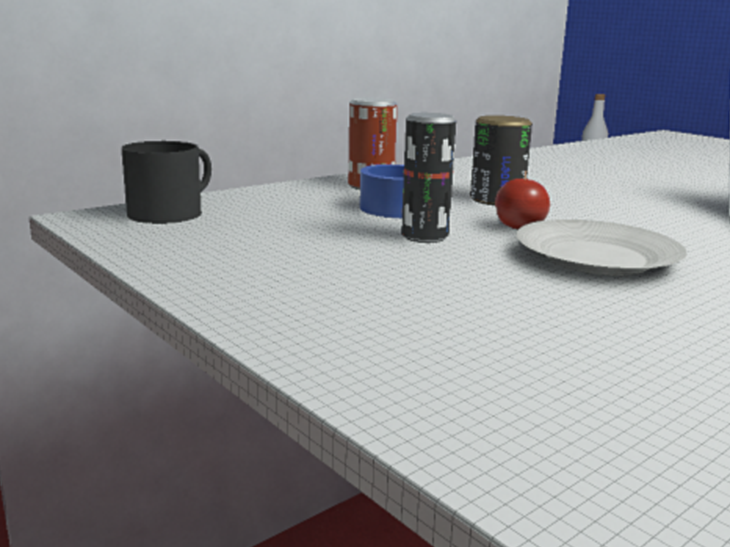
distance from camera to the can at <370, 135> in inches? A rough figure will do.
39
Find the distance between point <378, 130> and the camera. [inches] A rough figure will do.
38
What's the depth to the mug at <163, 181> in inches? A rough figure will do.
32
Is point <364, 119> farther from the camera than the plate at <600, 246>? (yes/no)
yes
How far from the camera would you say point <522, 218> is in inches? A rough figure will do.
32
